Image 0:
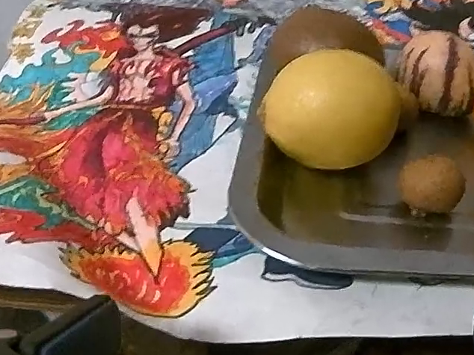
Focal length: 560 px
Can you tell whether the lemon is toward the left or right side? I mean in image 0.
Right

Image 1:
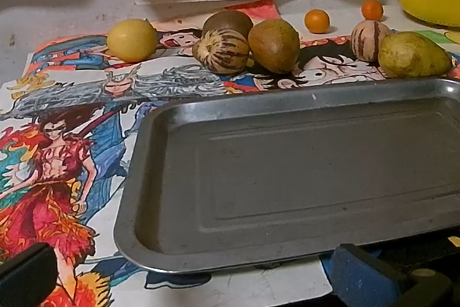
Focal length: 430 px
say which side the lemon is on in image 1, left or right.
Left

